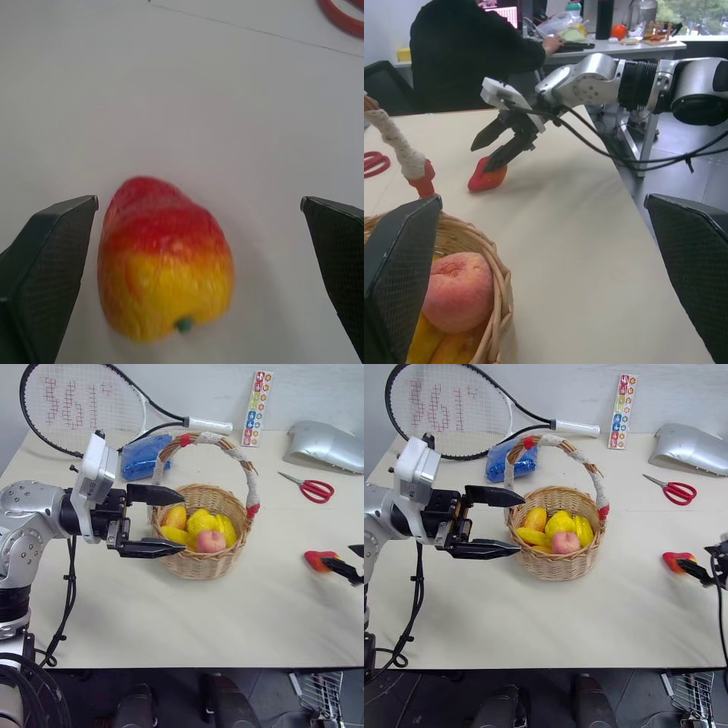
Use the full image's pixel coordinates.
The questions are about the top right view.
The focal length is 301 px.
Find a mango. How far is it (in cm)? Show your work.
Pixel: (487, 175)
Edges: (474, 171), (501, 184)
Size in pixels = √((501 − 474)² + (184 − 171)²) = 30 px
True size ≈ 4.7 cm
Depth = focal length × true size ÷ size in pixels = 301 × 4.7 ÷ 30 = 47.2 cm
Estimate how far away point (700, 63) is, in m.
0.352
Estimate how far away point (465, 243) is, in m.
0.276
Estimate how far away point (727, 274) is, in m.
0.064
